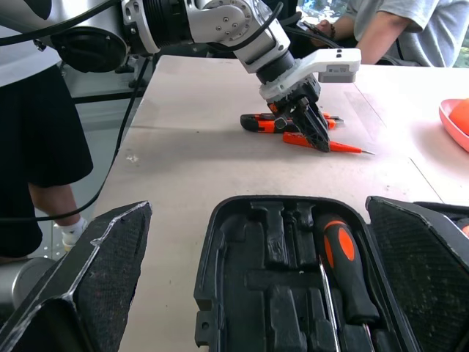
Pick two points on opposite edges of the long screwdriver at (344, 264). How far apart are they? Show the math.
Physical span ~ 9.9 cm
Edge pixels: (328, 214), (368, 336)
Span in pixels = sqrt((368 - 328)**2 + (336 - 214)**2) = 128 px
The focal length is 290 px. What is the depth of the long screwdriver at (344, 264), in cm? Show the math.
Distance = focal length * physical span / span in pixels = 290 * 9.9 / 128 = 22.4 cm
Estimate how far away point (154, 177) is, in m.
0.328
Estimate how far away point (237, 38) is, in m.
0.299
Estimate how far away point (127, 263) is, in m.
0.079
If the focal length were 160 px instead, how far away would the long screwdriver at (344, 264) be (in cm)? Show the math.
Distance = focal length * physical span / span in pixels = 160 * 9.9 / 128 = 12.4 cm
